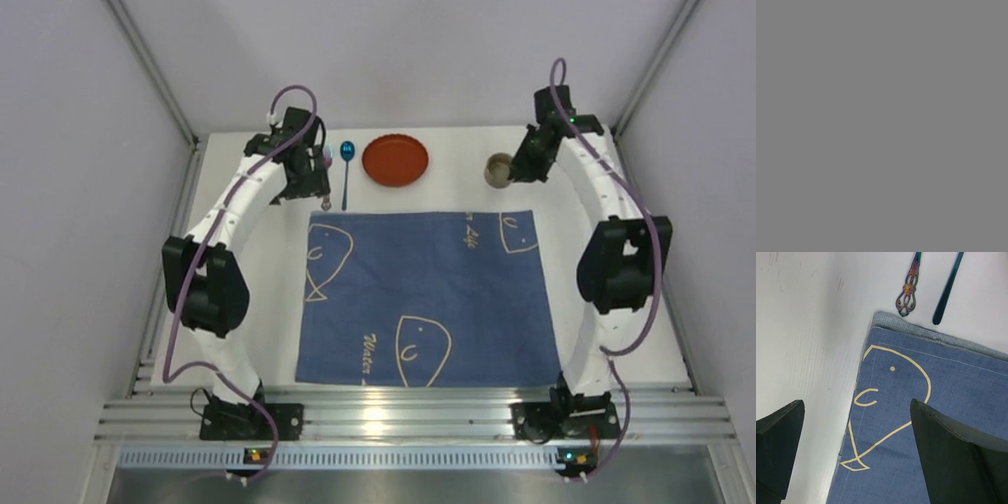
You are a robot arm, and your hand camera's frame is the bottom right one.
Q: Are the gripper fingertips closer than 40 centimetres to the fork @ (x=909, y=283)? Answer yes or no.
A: yes
